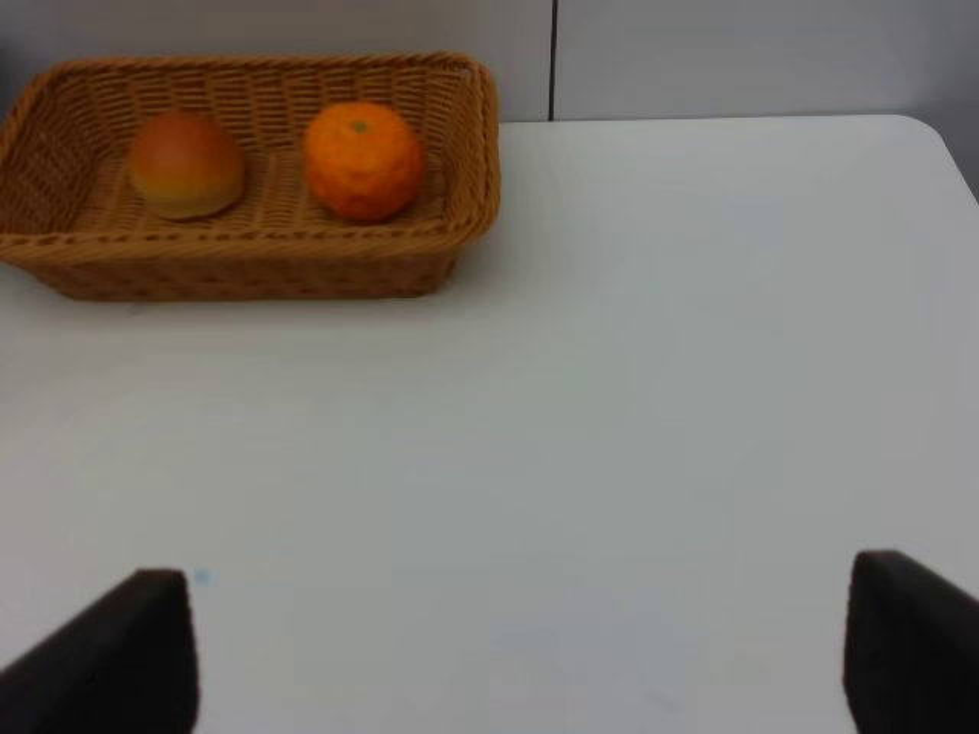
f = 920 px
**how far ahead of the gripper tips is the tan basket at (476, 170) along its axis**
430 mm in the pointing direction.

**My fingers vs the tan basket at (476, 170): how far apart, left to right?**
About 10 mm to the left, I think.

